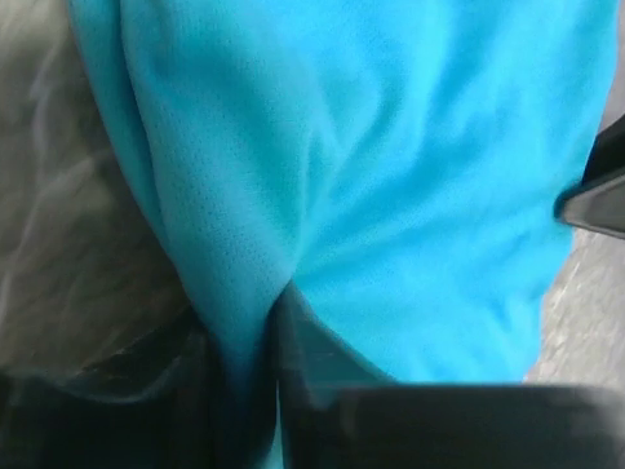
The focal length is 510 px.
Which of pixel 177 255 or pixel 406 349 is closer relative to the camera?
pixel 177 255

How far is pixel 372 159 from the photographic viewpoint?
165 millimetres

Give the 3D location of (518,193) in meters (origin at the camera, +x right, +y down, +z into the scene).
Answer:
(0.085, -0.017, 0.216)

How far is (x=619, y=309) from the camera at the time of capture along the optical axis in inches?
19.22

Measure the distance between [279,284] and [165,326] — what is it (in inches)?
1.24

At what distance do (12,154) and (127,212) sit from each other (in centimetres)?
3.2

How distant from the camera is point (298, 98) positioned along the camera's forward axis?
0.131 metres

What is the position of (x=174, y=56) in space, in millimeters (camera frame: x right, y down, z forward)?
(-32, -41, 114)

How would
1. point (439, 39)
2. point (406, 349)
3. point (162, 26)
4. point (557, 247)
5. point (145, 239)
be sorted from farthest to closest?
point (557, 247), point (406, 349), point (439, 39), point (145, 239), point (162, 26)

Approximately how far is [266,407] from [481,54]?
0.481 ft

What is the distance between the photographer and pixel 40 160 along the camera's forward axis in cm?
11.3

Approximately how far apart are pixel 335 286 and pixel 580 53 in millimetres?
152

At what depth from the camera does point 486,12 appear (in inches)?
7.35

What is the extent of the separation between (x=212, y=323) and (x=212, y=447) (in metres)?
0.025

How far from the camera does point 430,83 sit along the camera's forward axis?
0.580 feet

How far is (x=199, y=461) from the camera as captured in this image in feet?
0.275

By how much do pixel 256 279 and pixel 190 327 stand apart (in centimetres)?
2.2

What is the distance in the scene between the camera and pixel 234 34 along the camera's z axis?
11.9 centimetres

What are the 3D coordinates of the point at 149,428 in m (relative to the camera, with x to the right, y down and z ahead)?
(-0.017, 0.020, 0.051)

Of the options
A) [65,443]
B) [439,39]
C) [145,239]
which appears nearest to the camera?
[65,443]

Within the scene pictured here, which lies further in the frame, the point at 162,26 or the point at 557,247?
the point at 557,247

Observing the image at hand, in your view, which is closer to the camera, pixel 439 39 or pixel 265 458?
pixel 265 458

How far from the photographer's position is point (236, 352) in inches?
4.56
